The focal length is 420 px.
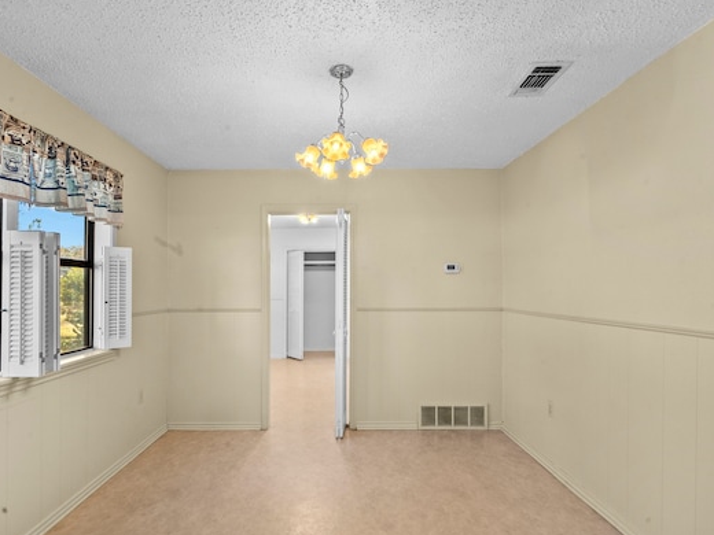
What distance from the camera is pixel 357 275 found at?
412 cm

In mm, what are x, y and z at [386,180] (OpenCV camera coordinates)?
(283, -858, 4152)

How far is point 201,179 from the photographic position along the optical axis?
13.4 feet

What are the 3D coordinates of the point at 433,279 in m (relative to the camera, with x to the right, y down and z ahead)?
(0.74, 0.12, 4.14)

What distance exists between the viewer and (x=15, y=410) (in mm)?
2099

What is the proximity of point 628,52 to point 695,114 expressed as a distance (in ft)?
1.47

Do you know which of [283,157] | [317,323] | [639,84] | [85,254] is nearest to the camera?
[639,84]

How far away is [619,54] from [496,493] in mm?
2690

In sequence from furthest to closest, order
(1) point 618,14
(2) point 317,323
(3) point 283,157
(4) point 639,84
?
(2) point 317,323 → (3) point 283,157 → (4) point 639,84 → (1) point 618,14

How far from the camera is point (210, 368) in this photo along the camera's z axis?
4019 millimetres

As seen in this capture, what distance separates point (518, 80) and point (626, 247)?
1135mm

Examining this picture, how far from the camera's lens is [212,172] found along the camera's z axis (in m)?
4.10

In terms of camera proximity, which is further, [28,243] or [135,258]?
[135,258]

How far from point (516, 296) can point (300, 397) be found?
2.86 metres

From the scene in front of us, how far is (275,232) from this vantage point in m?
7.82

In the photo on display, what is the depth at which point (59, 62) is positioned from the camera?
7.04 feet

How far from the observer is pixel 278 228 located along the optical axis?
7786mm

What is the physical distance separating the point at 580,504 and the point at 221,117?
347cm

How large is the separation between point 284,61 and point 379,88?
0.60 m

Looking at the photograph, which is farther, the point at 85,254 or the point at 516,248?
the point at 516,248

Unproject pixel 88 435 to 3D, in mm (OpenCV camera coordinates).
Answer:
(-1801, 1127, 2712)

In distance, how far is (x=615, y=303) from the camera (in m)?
2.53

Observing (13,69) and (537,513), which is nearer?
(13,69)
